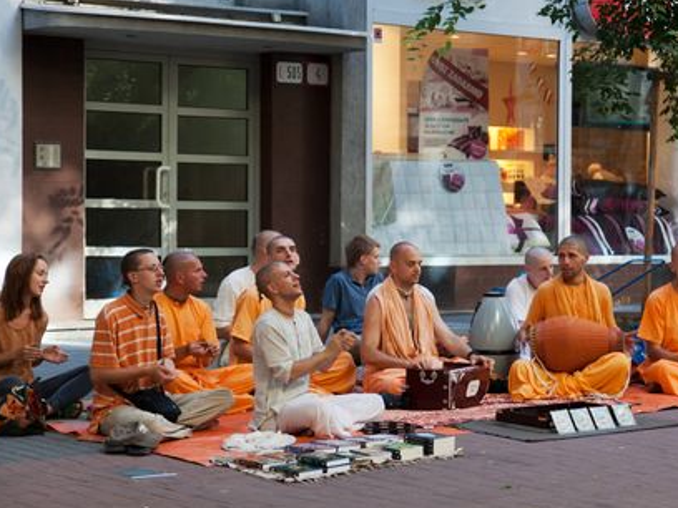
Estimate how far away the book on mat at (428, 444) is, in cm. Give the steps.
Edges: (405, 440), (457, 448)
Actual size ≈ 30.1 cm
Apparent size = √((457 - 405)² + (448 - 440)²) = 53 px
Focal length ≈ 1620 px
Depth = focal length · actual size / apparent size = 1620 · 30.1 / 53 = 920.0 cm
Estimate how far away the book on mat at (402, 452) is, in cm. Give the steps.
Edges: (385, 448), (423, 448)
Actual size ≈ 21.6 cm
Apparent size = 423 - 385 = 38 px
Depth = focal length · actual size / apparent size = 1620 · 21.6 / 38 = 920.8 cm
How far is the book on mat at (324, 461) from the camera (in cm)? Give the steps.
Edges: (298, 460), (350, 461)
Actual size ≈ 28.5 cm
Apparent size = √((350 - 298)² + (461 - 460)²) = 52 px
Depth = focal length · actual size / apparent size = 1620 · 28.5 / 52 = 887.9 cm
